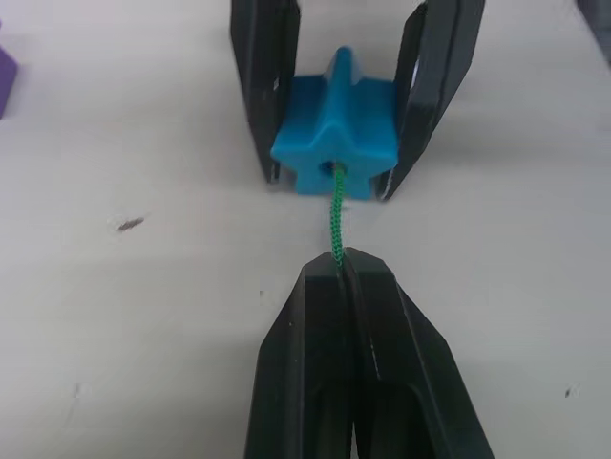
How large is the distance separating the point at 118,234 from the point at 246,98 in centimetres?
5.3

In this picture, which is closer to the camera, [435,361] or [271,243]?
[435,361]

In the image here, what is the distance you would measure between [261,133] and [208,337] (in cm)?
5.3

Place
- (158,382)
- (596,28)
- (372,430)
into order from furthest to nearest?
(596,28), (158,382), (372,430)

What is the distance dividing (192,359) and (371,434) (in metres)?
0.047

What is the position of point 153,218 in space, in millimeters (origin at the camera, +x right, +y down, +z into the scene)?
(-44, -3, 111)

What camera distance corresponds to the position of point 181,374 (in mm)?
88

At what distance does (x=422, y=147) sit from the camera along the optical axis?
3.77 inches

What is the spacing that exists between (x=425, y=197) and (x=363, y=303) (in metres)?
0.055

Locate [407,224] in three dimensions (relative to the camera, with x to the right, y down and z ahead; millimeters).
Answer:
(30, -1, 108)

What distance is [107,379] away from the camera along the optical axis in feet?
0.292

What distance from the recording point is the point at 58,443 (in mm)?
83

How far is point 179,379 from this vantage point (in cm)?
8.8

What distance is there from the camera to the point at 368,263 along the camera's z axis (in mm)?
82

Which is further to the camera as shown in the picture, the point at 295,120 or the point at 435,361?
the point at 295,120

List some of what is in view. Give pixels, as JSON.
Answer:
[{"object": "green lace", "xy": [337, 214]}]

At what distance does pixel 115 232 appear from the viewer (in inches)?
4.28

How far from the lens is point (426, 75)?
0.294ft
